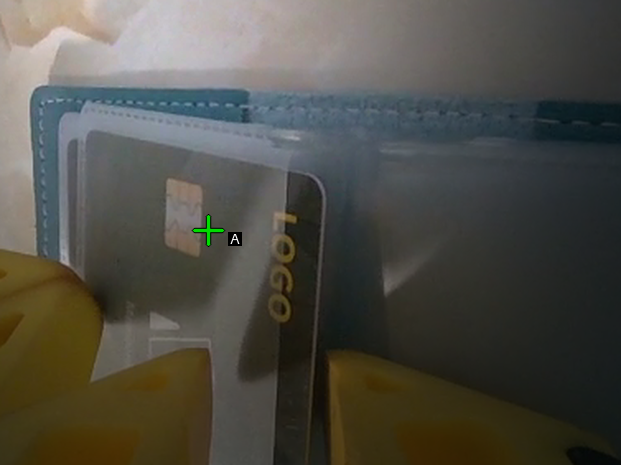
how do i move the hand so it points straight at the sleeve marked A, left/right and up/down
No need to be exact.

left: 9 millimetres / up: 17 millimetres

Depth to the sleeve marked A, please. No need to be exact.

around 98 millimetres

